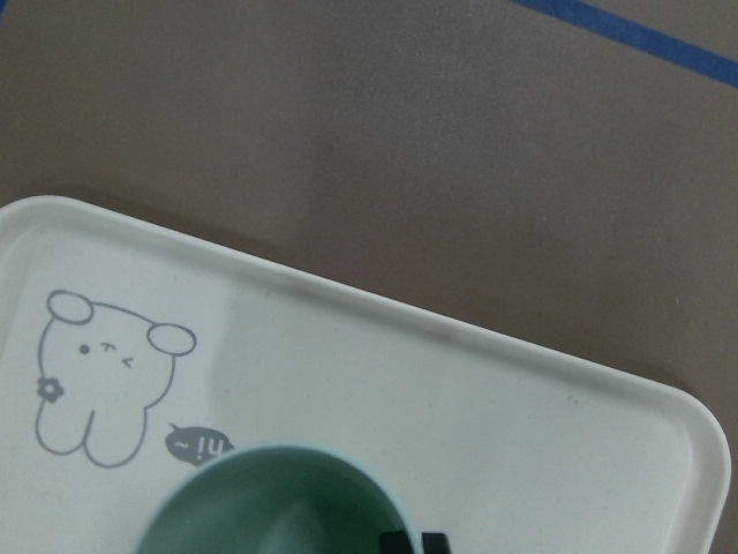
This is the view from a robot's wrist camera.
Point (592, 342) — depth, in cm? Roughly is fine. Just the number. 22
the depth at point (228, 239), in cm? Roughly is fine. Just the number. 22
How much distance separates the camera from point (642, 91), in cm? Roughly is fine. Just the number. 22
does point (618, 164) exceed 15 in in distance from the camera no
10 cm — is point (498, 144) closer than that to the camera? no
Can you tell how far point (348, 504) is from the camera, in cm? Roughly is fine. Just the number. 21
